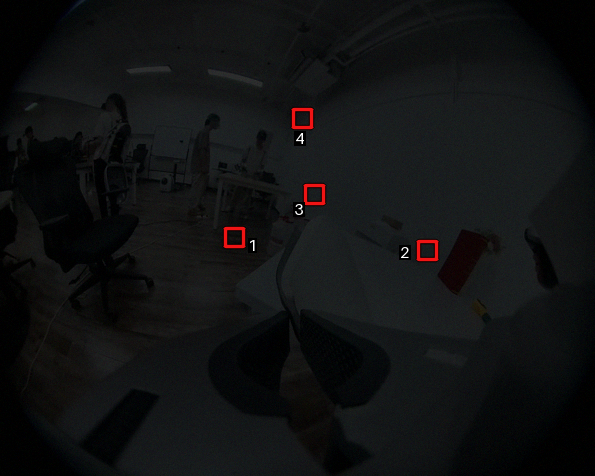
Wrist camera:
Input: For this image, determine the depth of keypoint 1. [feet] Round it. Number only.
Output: 6
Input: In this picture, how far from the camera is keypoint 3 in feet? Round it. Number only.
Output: 7
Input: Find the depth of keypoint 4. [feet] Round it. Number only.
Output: 11
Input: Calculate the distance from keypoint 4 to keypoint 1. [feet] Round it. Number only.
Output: 12
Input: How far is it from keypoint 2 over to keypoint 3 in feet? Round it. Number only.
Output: 6
